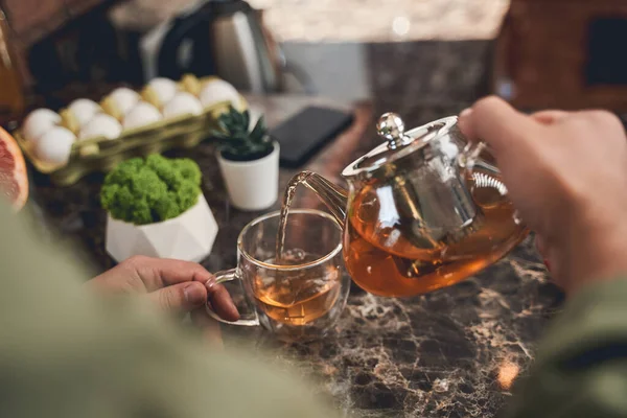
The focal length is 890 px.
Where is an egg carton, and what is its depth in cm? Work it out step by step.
Position in the image: (130, 142)
Edges: (38, 169), (247, 107)
Size in the image = √((247 − 38)² + (169 − 107)²) = 218 px
True size ≈ 22.4 cm
Distance from the camera = focal length × true size / size in the image = 890 × 22.4 / 218 = 91.4 cm
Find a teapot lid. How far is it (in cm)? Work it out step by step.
Position in the image: (399, 142)
Edges: (342, 171), (456, 116)
Size in the image = √((456 − 342)² + (171 − 116)²) = 127 px
True size ≈ 8.1 cm
Distance from the camera = focal length × true size / size in the image = 890 × 8.1 / 127 = 56.8 cm
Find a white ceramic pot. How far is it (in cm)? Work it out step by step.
Position in the image: (165, 236)
Edges: (106, 244), (216, 229)
Size in the image = √((216 − 106)² + (244 − 229)²) = 111 px
True size ≈ 9.4 cm
Distance from the camera = focal length × true size / size in the image = 890 × 9.4 / 111 = 75.4 cm
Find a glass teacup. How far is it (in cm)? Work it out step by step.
Position in the image: (292, 277)
Edges: (288, 340), (294, 210)
Size in the image = √((294 − 288)² + (340 − 210)²) = 130 px
True size ≈ 9.7 cm
Distance from the camera = focal length × true size / size in the image = 890 × 9.7 / 130 = 66.4 cm
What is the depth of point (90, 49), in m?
1.298
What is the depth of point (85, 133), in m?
0.897
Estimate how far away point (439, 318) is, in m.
0.695
